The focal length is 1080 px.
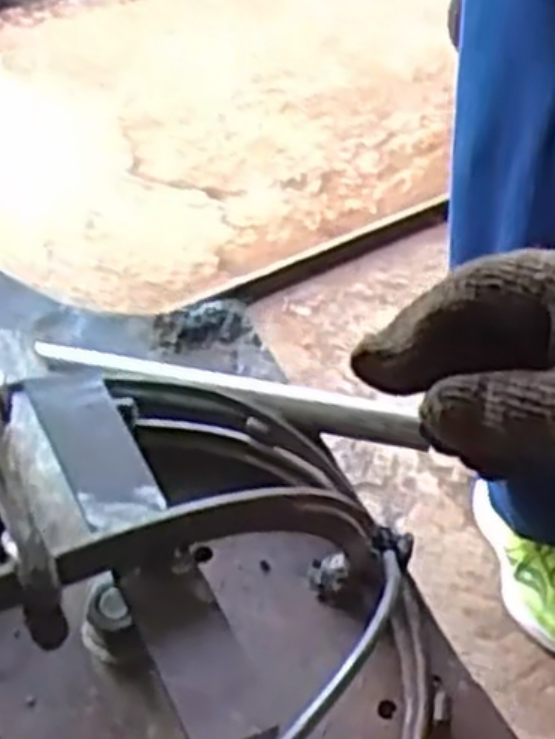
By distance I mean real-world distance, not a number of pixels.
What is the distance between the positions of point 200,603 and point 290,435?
15.2cm

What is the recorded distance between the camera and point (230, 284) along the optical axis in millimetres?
1651

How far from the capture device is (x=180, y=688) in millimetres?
303

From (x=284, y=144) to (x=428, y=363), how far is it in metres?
1.601

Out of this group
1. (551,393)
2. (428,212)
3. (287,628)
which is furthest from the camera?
(428,212)

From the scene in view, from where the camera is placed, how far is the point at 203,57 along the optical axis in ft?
7.277

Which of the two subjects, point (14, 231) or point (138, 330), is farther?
point (14, 231)

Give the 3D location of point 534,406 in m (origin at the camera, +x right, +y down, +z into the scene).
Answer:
(0.089, 0.013, 0.365)

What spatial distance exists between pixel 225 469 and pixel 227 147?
5.169 feet

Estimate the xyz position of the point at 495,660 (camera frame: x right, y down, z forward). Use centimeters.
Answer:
(26.8, 35.8, 129.4)

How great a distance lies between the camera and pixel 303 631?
419 millimetres

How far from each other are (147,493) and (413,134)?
65.50 inches

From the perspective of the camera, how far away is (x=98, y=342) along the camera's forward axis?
1.673 feet

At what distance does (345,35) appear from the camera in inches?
87.50

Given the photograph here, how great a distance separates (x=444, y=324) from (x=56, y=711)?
0.202 meters

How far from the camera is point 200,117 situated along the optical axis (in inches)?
81.23

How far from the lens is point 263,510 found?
349mm

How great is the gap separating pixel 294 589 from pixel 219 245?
1.343m

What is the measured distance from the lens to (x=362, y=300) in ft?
5.456

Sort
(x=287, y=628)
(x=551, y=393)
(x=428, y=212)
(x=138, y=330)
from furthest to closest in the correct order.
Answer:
(x=428, y=212) → (x=138, y=330) → (x=287, y=628) → (x=551, y=393)

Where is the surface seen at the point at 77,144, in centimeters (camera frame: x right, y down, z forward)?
(-36.3, -41.1, 202.3)
